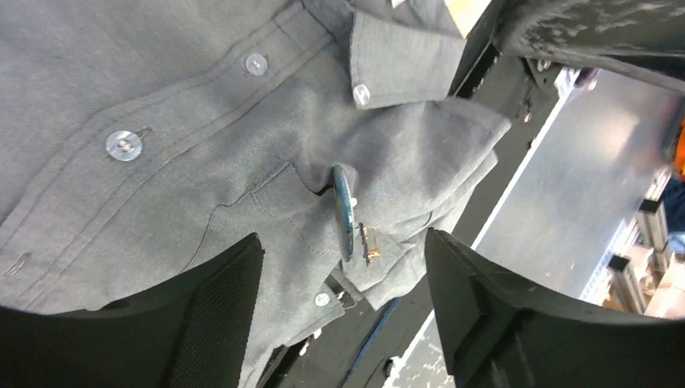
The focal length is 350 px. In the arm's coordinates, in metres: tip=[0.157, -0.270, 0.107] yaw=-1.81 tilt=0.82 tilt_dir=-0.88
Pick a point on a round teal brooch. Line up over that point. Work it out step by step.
Round teal brooch: pixel (344, 212)
Going straight down, the gripper lands at: (343, 236)
Gap right in the picture ≈ 0.002 m
Gap up in the picture ≈ 0.011 m
Picture right, in the arm's axes = (cos(yaw), sin(yaw)) = (cos(-1.81), sin(-1.81)) = (-0.237, -0.972)
Picture up, in the arm's axes = (-sin(yaw), cos(yaw)) = (0.972, -0.237)
Move = gap right · picture right + gap up · picture up = 0.002 · (-0.237, -0.972) + 0.011 · (0.972, -0.237) = (0.010, -0.005) m
Target = tip + move = (0.157, -0.270) + (0.010, -0.005) = (0.167, -0.275) m
Length of the move = √(0.010² + (-0.005)²) = 0.011 m
Already lined up (within 0.02 m)? 0.011 < 0.02, so yes
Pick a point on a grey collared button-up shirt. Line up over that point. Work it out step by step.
Grey collared button-up shirt: pixel (202, 121)
Going straight down, the gripper lands at: (343, 236)
Gap right in the picture ≈ -0.043 m
Gap up in the picture ≈ 0.048 m
Picture right, in the arm's axes = (cos(yaw), sin(yaw)) = (cos(-1.81), sin(-1.81)) = (-0.237, -0.972)
Picture up, in the arm's axes = (-sin(yaw), cos(yaw)) = (0.972, -0.237)
Move = gap right · picture right + gap up · picture up = -0.043 · (-0.237, -0.972) + 0.048 · (0.972, -0.237) = (0.057, 0.030) m
Target = tip + move = (0.157, -0.270) + (0.057, 0.030) = (0.214, -0.240) m
Length of the move = √(0.057² + 0.030²) = 0.064 m
Already lined up (within 0.02 m)? 0.064 ≥ 0.02, so no
